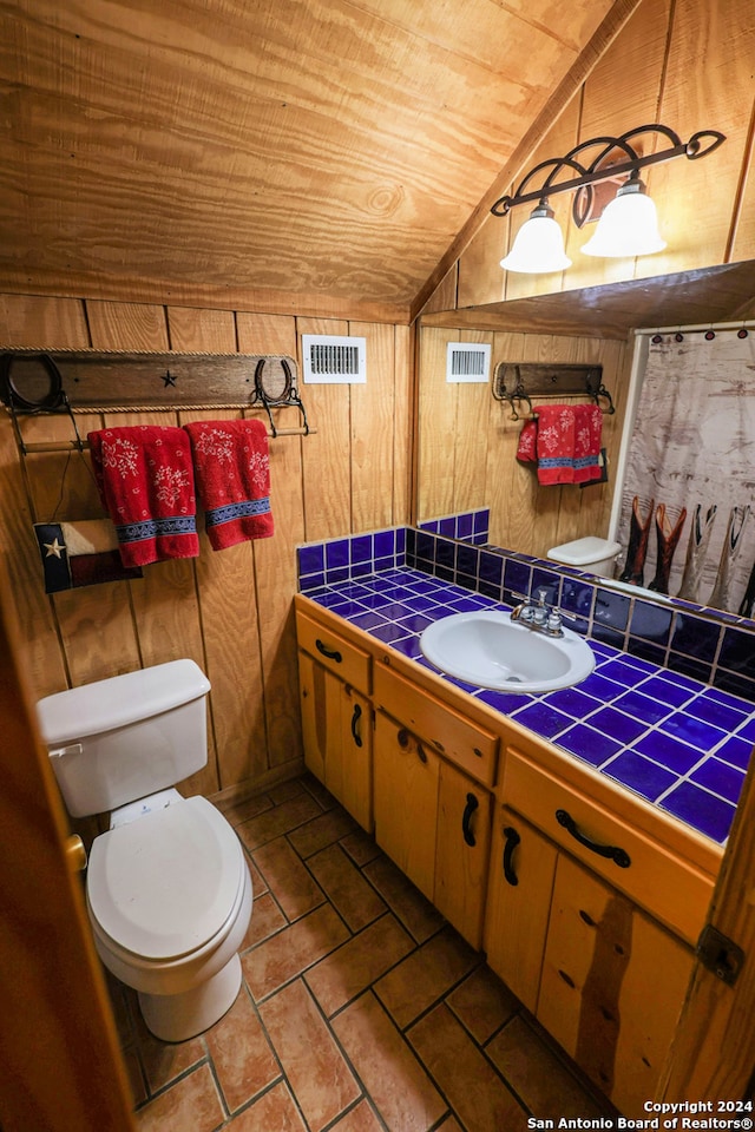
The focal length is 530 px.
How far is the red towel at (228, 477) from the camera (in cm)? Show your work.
Edge pixels: (224, 420), (246, 542)
Physical size ≈ 36.9 cm
Apparent size = √((246 - 224)² + (542 - 420)²) = 124 px
Depth = focal length × physical size / apparent size = 530 × 36.9 / 124 = 157.7 cm
